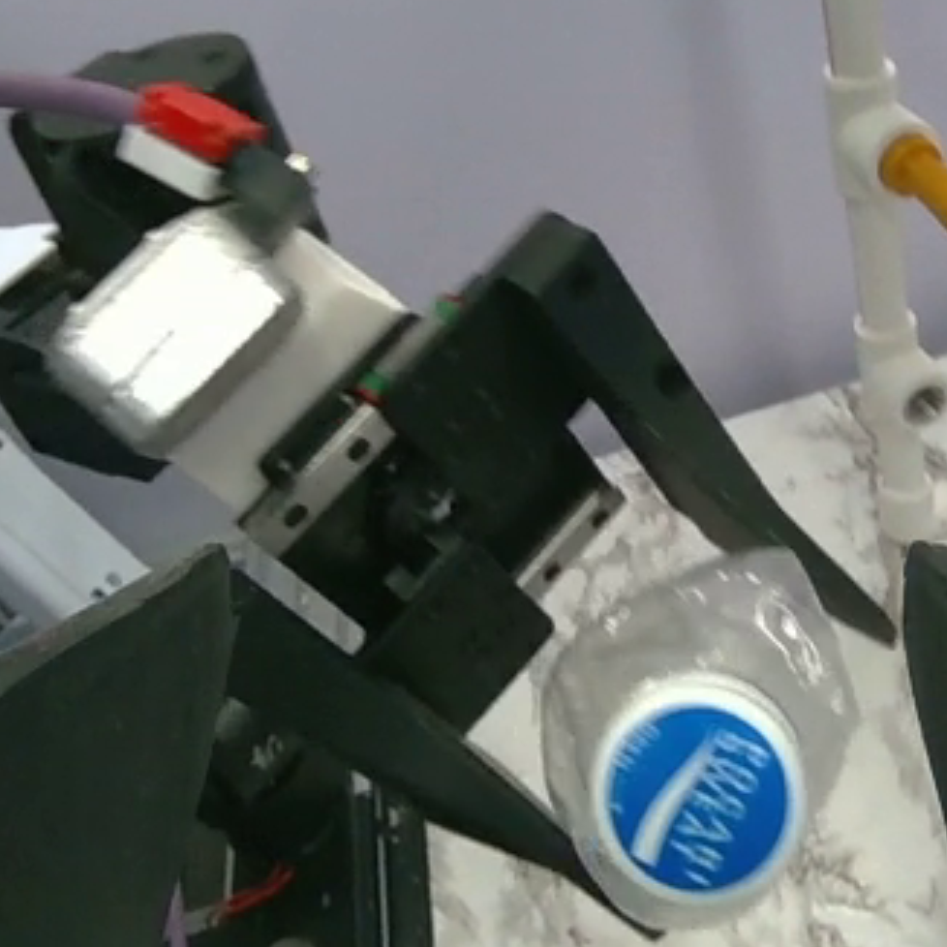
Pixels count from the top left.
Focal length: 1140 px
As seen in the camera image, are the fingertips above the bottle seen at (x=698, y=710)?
Yes.
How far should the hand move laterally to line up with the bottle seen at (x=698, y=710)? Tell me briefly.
My estimate is 1.8 cm to the right.
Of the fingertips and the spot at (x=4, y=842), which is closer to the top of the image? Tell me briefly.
The fingertips are nearer the top of the image than the spot at (x=4, y=842).
